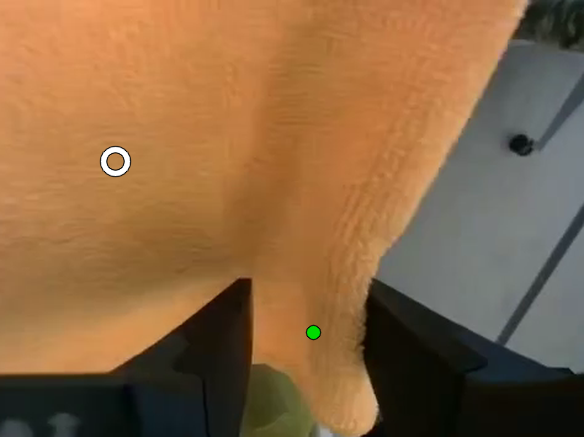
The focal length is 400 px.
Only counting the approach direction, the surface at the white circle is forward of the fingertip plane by 21 millimetres.
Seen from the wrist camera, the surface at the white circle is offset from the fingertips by 55 millimetres to the left.
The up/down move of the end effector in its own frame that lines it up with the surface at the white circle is 33 millimetres up.
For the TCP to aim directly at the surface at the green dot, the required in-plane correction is 3 millimetres to the right and 9 millimetres down.
